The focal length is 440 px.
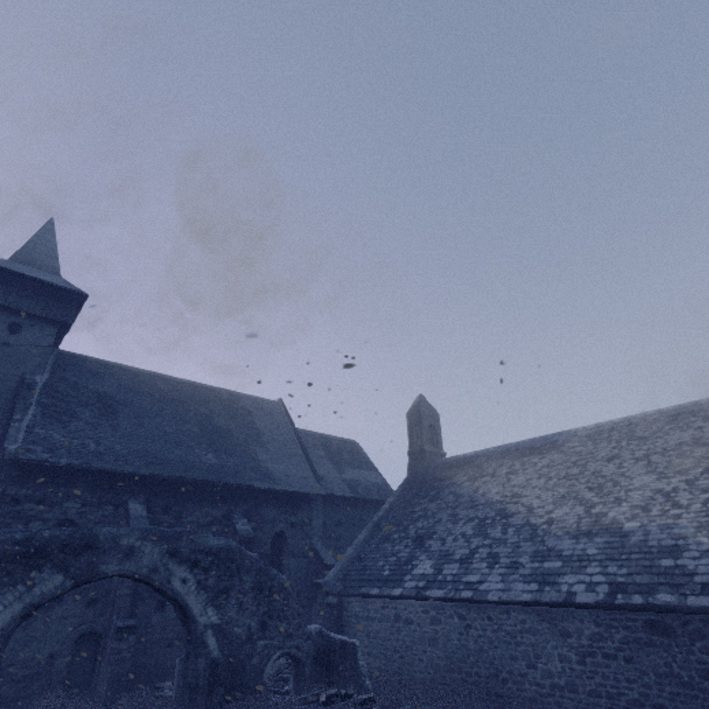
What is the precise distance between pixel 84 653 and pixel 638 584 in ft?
54.5

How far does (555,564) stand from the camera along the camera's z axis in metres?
12.8

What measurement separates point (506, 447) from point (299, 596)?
1185 centimetres

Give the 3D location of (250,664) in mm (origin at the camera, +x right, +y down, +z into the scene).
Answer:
(-3122, 9337, 12745)

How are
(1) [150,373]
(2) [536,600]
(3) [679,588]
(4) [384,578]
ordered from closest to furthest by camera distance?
(3) [679,588] < (2) [536,600] < (4) [384,578] < (1) [150,373]

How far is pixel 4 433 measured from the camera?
54.0 feet

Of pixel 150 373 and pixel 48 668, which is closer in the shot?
pixel 48 668

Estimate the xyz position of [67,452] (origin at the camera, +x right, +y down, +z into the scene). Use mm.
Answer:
(-10485, 3661, 15591)

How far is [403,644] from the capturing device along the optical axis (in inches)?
591

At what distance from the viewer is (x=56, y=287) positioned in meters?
19.4

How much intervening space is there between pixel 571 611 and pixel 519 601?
1370 mm

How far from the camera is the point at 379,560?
60.0 ft

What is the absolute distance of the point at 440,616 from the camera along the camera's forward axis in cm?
1427

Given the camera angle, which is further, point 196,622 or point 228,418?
point 228,418

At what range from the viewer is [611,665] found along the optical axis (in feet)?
34.5

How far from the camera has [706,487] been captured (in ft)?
40.7

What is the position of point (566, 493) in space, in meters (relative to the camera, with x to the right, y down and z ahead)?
(7.43, 4.98, 15.45)

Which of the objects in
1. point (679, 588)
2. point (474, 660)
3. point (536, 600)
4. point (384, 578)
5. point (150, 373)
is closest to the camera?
point (679, 588)

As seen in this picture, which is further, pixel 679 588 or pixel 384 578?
pixel 384 578

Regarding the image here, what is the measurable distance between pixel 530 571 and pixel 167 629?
12.9m

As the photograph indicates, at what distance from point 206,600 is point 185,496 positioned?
579 cm

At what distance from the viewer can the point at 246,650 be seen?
12822 mm

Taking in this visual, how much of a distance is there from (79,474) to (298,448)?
1113cm
